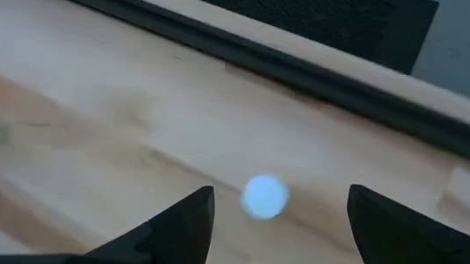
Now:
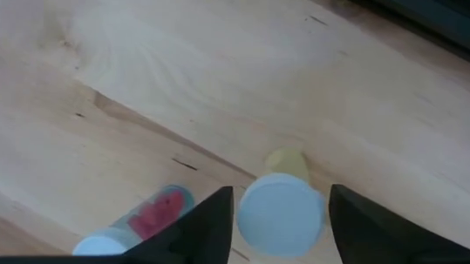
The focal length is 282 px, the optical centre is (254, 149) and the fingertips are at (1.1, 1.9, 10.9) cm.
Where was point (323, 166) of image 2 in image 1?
[302, 190]
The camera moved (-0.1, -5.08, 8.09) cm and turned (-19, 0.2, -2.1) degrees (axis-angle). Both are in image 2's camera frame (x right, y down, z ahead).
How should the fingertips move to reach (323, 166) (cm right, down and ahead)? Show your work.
In image 1: (302, 190)
Lens distortion: small
With the camera's turn undone = (302, 190) rotated by (19, -0.2, 2.1) degrees = (301, 97)
Shift in y = 97 − 166 = -69 px
Pixels from centre = 97 − 149 = -52 px
Depth = (focal length × move down − pixels from centre × move ahead) / shift = (282 × (-5.08) − (-52) × 8.09) / (-69) = (-1432.56 − (-420.68)) / (-69) = -1011.88 / (-69) = 14.7 cm
Right of the camera = (x − centre x) × depth / focal length = (323 − 254) × 14.7 / 282 = 3.6 cm
Down from the camera = (y − centre y) × depth / focal length = (166 − 149) × 14.7 / 282 = 0.9 cm
Offset = (right, down, depth) − fingertips = (3.6, 0.9, 14.7) − (1.1, 1.9, 10.9) = (2.5, -1.0, 3.8) cm
Between the fingers? no
